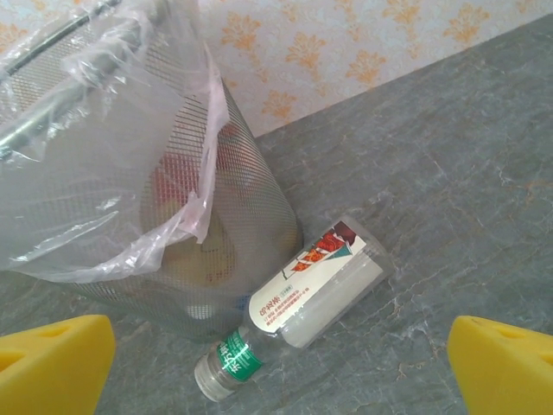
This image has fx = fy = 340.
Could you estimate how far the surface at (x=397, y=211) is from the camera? 0.371 m
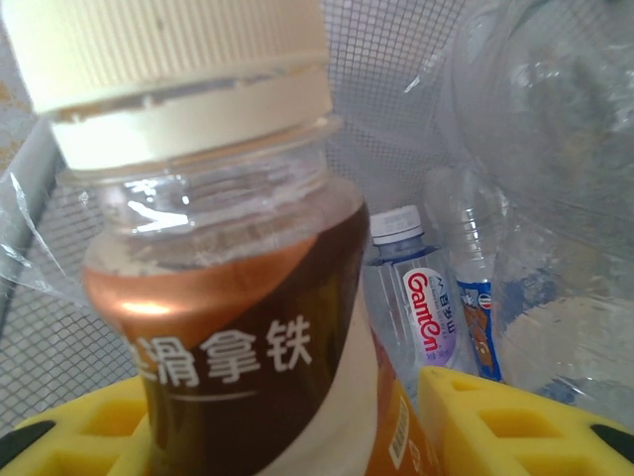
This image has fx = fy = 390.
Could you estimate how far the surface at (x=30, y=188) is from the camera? 0.130 m
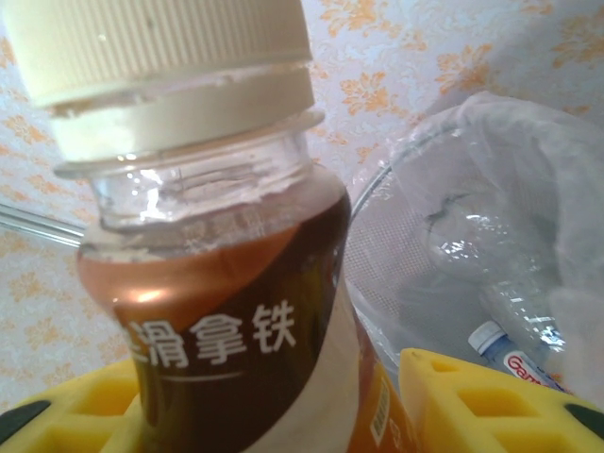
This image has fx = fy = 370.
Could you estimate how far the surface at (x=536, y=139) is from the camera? 0.150 m
